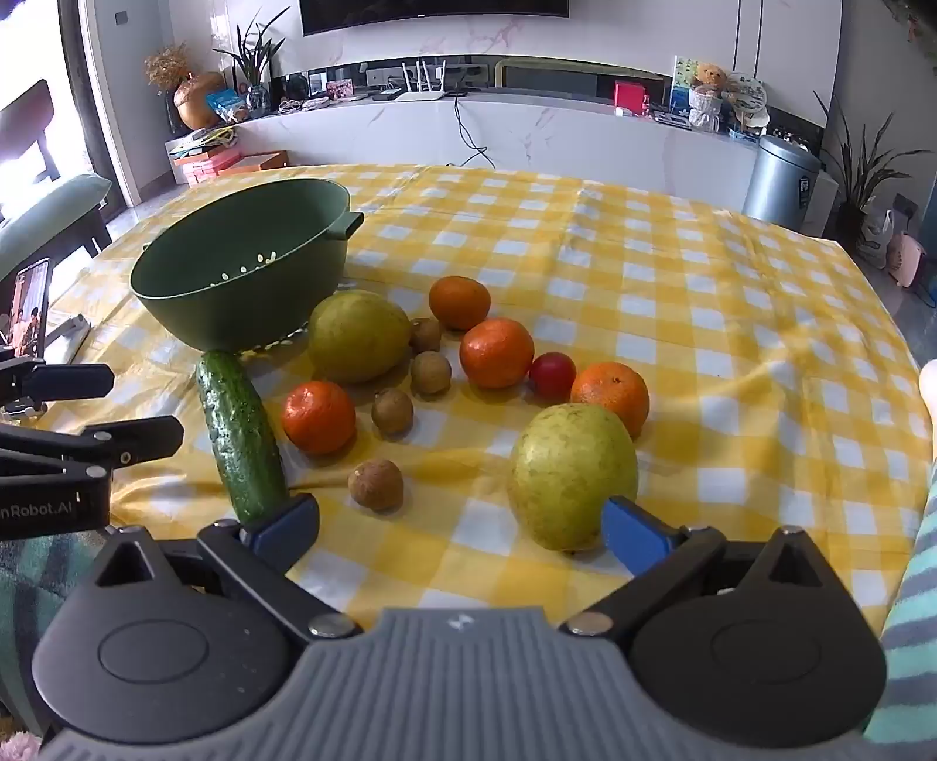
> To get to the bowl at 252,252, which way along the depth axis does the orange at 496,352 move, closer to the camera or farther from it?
farther
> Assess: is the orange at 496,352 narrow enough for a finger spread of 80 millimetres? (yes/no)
Yes
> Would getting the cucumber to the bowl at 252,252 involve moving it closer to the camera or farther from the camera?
farther
